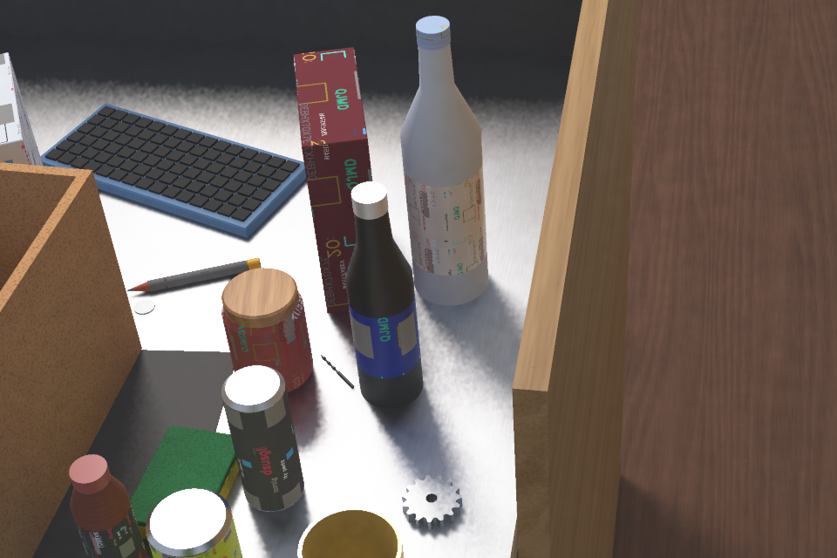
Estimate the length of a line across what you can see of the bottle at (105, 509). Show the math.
Real size ≈ 4.6 cm
Edge pixels: (74, 520), (130, 501)
Size in the image = sqrt((130 - 74)^2 + (520 - 501)^2) = 59 px
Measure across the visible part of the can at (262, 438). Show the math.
Real size ≈ 5.1 cm
Edge pixels: (233, 444), (294, 432)
Size in the image = sqrt((294 - 233)^2 + (444 - 432)^2) = 62 px
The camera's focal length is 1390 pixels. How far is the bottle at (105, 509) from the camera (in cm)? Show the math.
Distance from the camera = focal length * real size / size in the image = 1390 * 4.6 / 59 = 108.4 cm
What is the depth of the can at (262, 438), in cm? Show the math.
Distance from the camera = focal length * real size / size in the image = 1390 * 5.1 / 62 = 114.3 cm
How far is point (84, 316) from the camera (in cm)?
124.7
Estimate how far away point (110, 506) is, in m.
1.11
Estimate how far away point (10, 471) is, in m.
1.14
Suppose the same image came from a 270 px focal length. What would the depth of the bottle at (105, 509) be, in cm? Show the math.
Distance from the camera = focal length * real size / size in the image = 270 * 4.6 / 59 = 21.1 cm
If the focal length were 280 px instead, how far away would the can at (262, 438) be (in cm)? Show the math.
Distance from the camera = focal length * real size / size in the image = 280 * 5.1 / 62 = 23.0 cm
